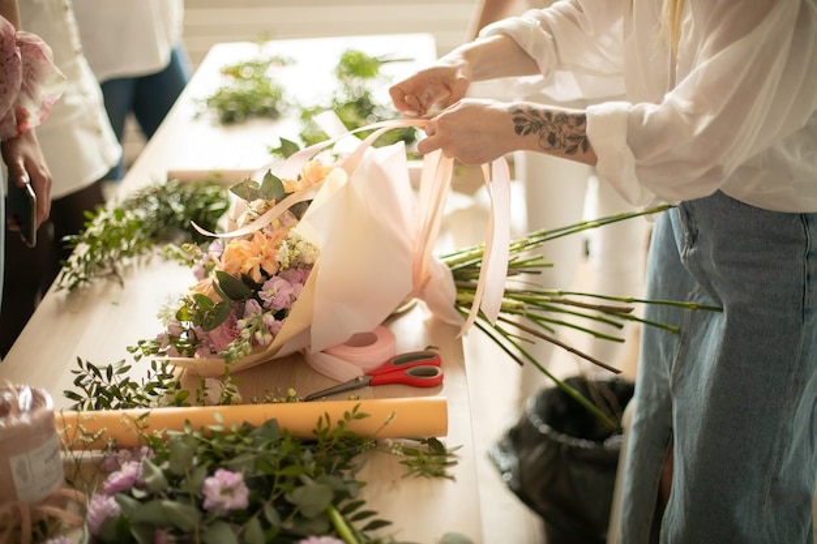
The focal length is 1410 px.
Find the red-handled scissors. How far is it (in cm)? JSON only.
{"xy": [394, 373], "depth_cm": 186.9}
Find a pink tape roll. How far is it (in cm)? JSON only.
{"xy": [355, 355], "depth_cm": 187.8}
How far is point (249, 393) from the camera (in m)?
1.84
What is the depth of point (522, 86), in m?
2.18
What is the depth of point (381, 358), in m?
1.89
